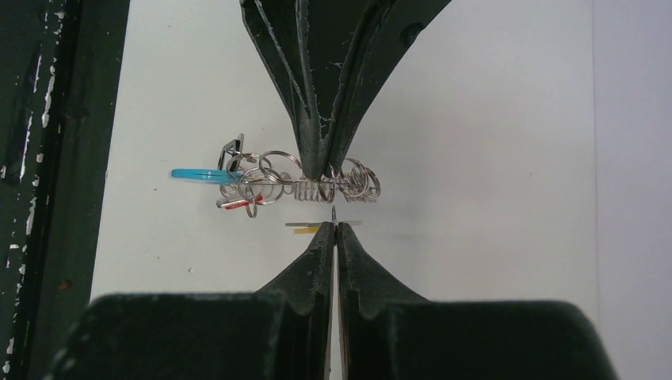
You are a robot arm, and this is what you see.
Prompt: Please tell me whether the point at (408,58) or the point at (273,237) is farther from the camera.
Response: The point at (408,58)

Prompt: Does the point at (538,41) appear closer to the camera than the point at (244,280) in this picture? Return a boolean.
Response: False

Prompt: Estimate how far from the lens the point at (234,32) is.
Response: 12.7 inches

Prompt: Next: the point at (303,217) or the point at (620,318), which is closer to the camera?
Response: The point at (303,217)

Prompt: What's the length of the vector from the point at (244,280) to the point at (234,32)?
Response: 9.2 inches

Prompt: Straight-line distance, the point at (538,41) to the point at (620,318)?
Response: 17.8 inches

